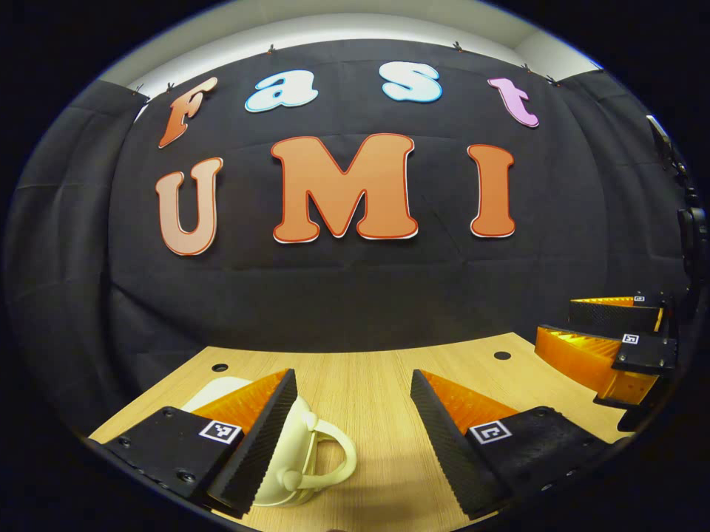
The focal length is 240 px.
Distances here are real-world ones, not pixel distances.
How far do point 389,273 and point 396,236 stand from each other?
0.111m

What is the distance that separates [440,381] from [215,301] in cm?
71.0

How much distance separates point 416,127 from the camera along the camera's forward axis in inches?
20.55

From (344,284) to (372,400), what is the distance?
34.4 cm

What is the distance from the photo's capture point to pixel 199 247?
1.925 feet

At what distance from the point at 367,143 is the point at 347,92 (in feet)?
0.707

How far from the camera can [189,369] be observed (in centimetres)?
56.8

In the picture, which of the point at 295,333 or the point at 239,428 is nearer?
the point at 239,428

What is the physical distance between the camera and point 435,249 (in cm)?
59.7

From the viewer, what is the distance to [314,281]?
61.8 cm

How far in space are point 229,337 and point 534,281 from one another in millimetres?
1062

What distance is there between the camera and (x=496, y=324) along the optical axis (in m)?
0.674

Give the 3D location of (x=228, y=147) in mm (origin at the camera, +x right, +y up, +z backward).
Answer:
(-360, 386, -525)

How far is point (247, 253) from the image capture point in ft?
1.949

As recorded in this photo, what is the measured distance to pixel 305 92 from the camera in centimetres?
49.8

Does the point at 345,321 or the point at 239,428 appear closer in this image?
the point at 239,428

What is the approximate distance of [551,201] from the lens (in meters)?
0.574

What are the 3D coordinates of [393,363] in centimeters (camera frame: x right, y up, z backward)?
(11.4, -32.5, -63.2)

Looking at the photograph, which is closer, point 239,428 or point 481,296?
point 239,428

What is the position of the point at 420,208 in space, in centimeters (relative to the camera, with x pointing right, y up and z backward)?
(16.6, 16.5, -56.9)

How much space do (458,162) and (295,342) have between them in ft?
2.505
